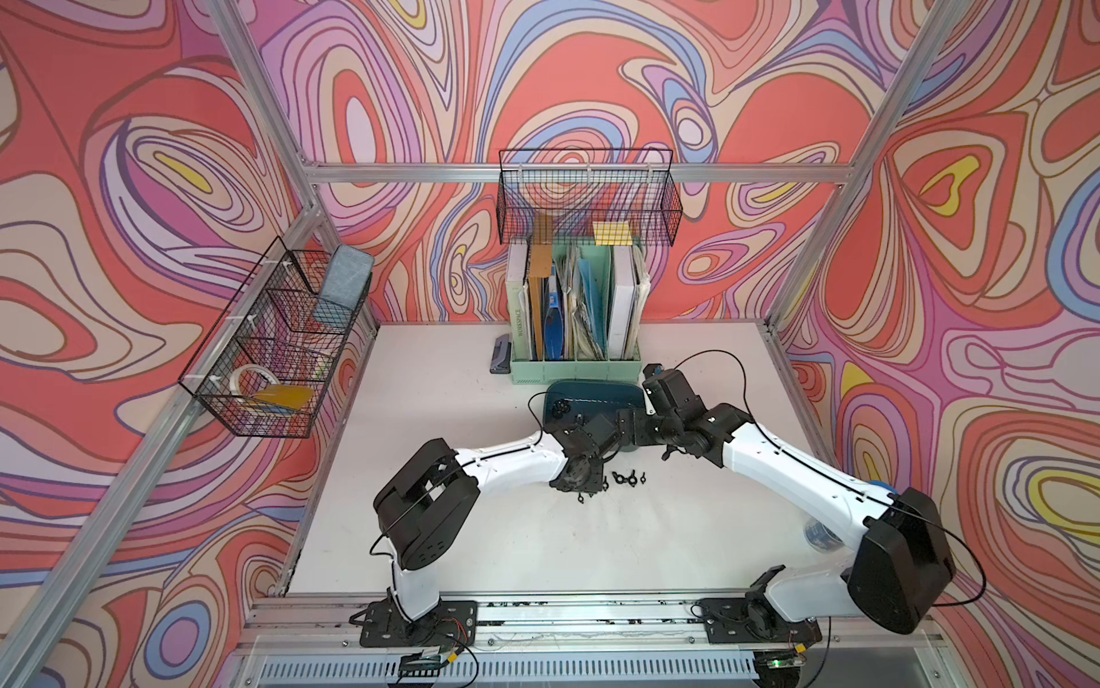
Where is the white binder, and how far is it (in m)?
(622, 281), 0.938 m
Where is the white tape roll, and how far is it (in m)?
(245, 368), 0.706 m
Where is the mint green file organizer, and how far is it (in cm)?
(580, 324), 96.5 cm
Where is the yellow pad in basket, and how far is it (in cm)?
(286, 396), 68.2 cm
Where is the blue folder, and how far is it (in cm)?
(554, 329), 102.3 cm
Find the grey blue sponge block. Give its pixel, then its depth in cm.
(347, 276), 82.2 cm
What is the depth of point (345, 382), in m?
1.131
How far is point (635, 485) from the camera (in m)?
0.917
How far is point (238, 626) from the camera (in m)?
0.745
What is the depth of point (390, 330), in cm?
124.1
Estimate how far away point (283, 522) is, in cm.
85.9
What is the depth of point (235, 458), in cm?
74.3
